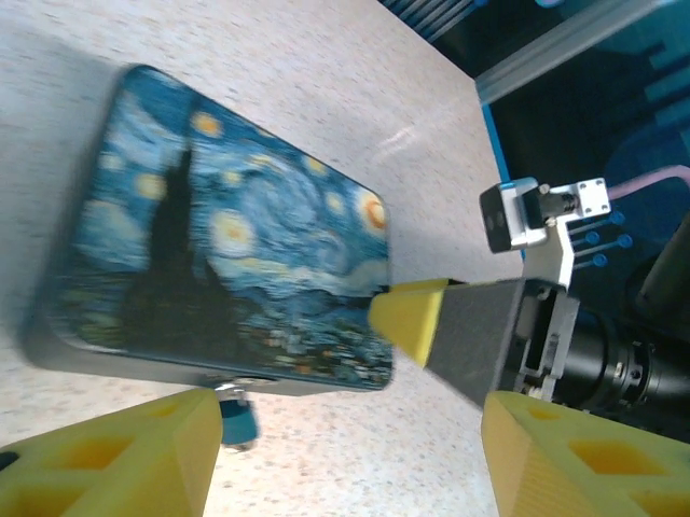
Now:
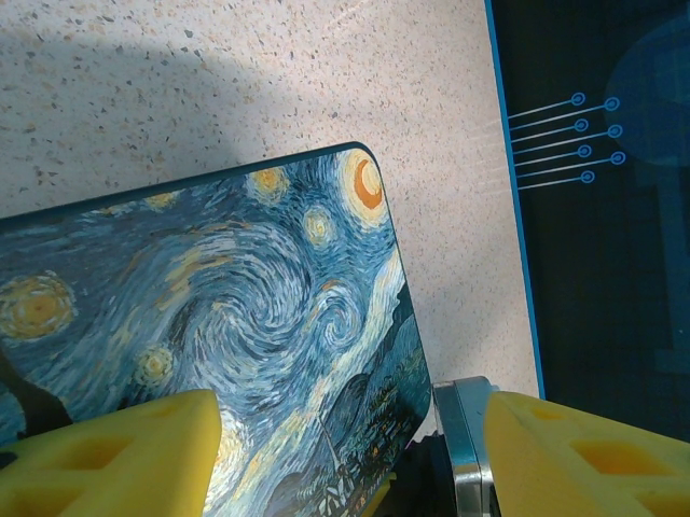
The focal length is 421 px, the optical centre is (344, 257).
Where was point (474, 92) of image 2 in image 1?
[477, 183]
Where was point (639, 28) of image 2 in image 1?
[620, 135]
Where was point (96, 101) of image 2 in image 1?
hidden
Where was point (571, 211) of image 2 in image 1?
[590, 293]
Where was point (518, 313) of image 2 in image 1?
hidden
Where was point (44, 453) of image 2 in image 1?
on the gripper
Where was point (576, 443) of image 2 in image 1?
on the gripper
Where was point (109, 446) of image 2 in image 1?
on the gripper
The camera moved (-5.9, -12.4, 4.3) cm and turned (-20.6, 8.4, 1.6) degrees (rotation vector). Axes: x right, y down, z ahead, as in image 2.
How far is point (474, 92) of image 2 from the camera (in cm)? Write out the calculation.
Same point in image 1: (477, 183)
Lens distortion: small
Without the rotation = (477, 183) rotated by (20.6, -8.4, -1.6) degrees = (420, 11)
Disparity in y = 11 - 92 = -81 px
Pixels from centre = 11 - 257 = -246 px
Depth = (focal length × move down - pixels from centre × move ahead) / disparity = (421 × (-12.4) - (-246) × 4.3) / (-81) = (-5220.4 - (-1057.8)) / (-81) = -4162.6 / (-81) = 51.4 cm
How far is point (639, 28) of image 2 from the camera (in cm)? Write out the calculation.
Same point in image 1: (620, 135)
Lens distortion: small
Without the rotation = (620, 135) rotated by (20.6, -8.4, -1.6) degrees = (574, -45)
Disparity in y = -45 - 28 = -73 px
Pixels from centre = -45 - 257 = -302 px
Depth = (focal length × move down - pixels from centre × move ahead) / disparity = (421 × (-12.4) - (-302) × 4.3) / (-73) = (-5220.4 - (-1298.6)) / (-73) = -3921.8 / (-73) = 53.7 cm
